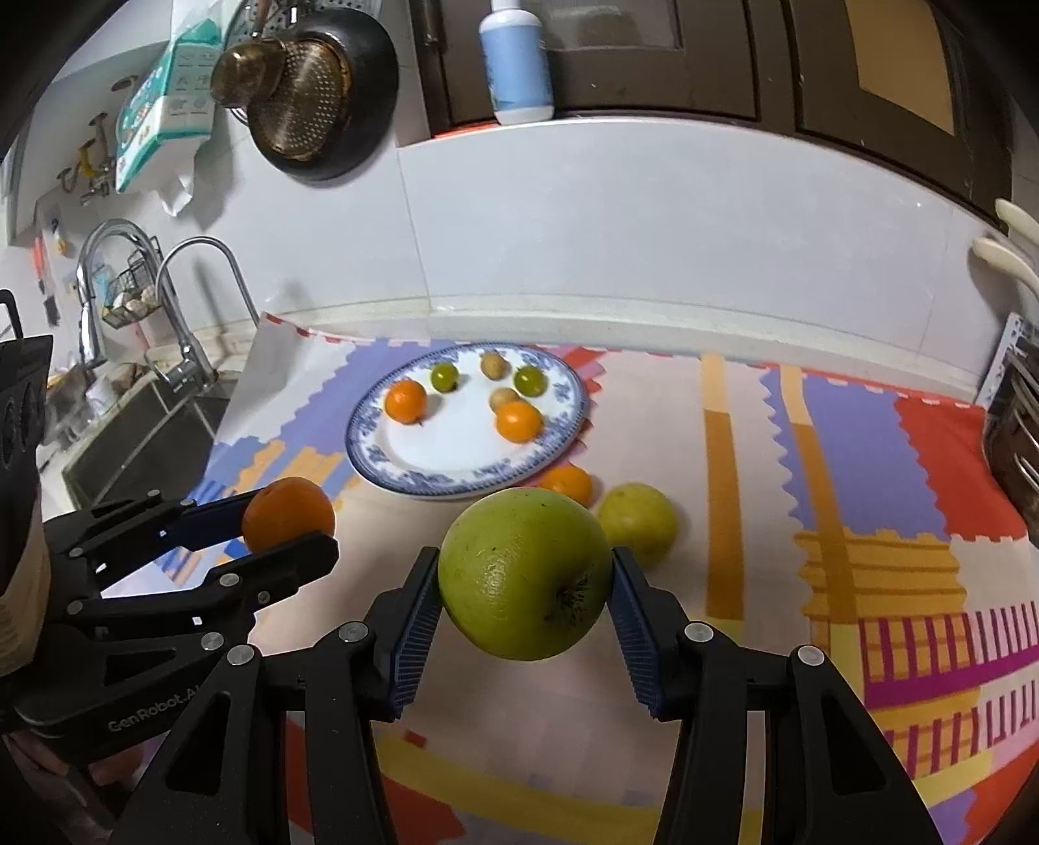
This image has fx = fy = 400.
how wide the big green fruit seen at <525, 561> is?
4.5 cm

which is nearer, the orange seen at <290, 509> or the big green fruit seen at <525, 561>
The big green fruit

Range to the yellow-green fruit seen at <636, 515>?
20.8 cm

